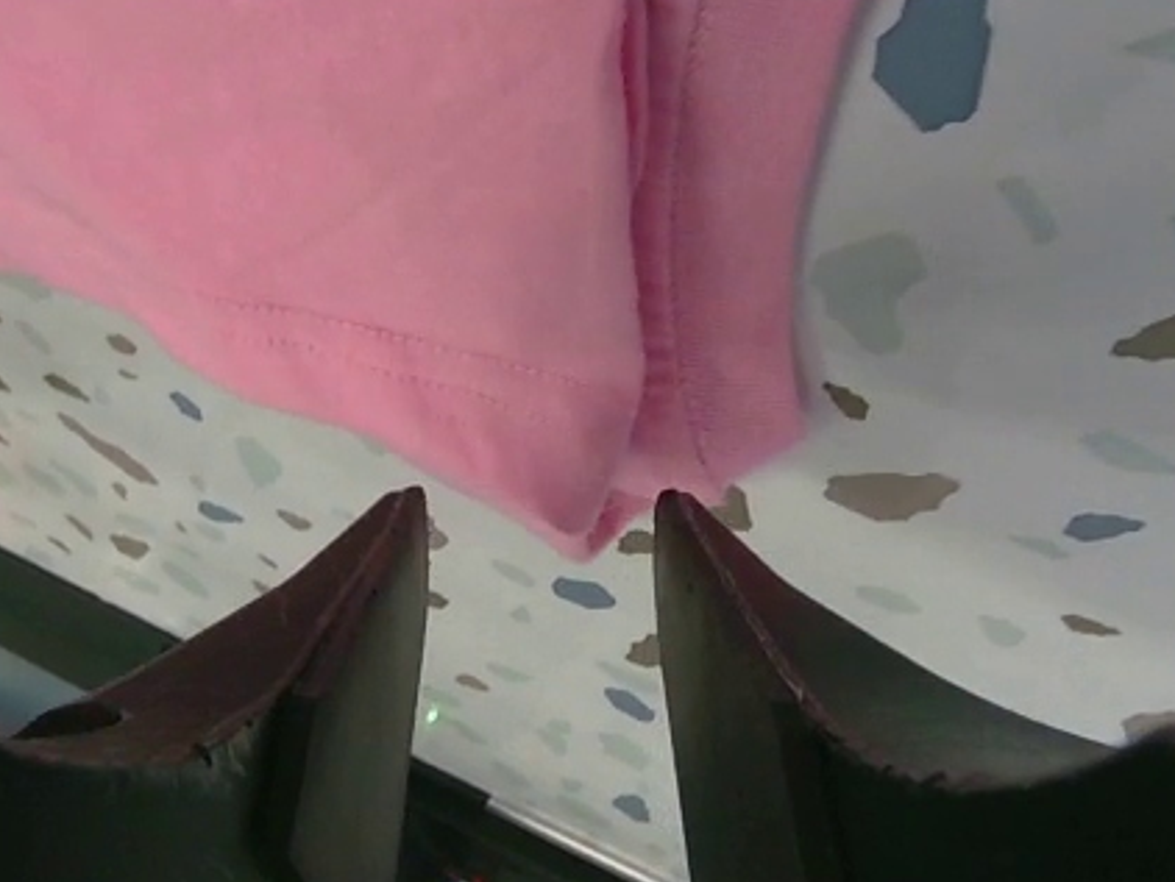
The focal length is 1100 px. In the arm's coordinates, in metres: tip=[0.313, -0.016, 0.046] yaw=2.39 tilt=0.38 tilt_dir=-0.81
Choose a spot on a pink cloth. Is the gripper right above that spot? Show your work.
Pink cloth: at (380, 43)
Going straight down, the gripper lands at: (590, 404)
Gap right in the image ~ -0.029 m
Gap up in the image ~ 0.052 m
Image right, in the arm's axes = (cos(yaw), sin(yaw)) = (cos(2.39), sin(2.39)) = (-0.731, 0.683)
Image up, in the arm's axes = (-sin(yaw), cos(yaw)) = (-0.683, -0.731)
Move = gap right * image right + gap up * image up = -0.029 * (-0.731, 0.683) + 0.052 * (-0.683, -0.731) = (-0.014, -0.058) m
New position = tip + move = (0.313, -0.016) + (-0.014, -0.058) = (0.299, -0.074) m
Distance to move = sqrt((-0.014)**2 + (-0.058)**2) = 0.060 m
Lined up (within 0.02 m)? 0.060 >= 0.02, so no
